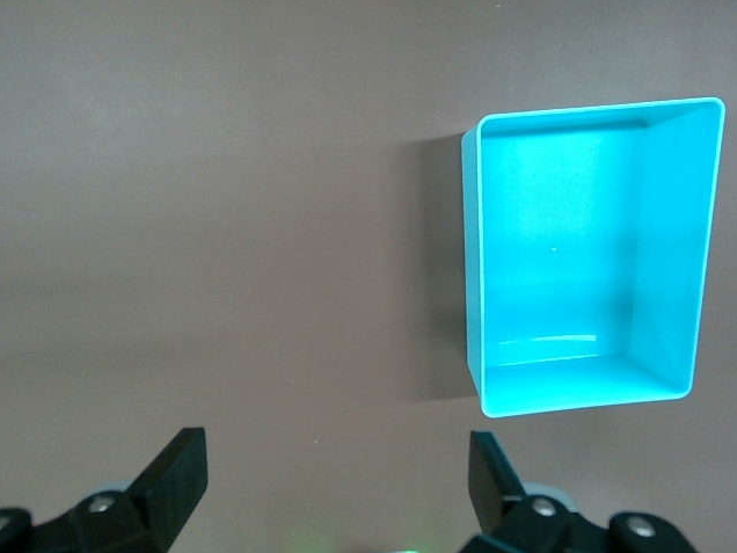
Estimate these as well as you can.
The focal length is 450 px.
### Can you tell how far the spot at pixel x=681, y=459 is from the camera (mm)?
637 millimeters, roughly.

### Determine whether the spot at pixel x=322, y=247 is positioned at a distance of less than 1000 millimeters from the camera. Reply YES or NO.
YES

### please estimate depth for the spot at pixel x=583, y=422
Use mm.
Looks like 615 millimeters.

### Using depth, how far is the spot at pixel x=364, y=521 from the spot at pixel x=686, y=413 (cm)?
Looks like 47.9 centimeters.

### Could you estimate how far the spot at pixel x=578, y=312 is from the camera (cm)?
57.6 centimeters from the camera.

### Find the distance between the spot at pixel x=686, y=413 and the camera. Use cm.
61.8 centimeters or so.

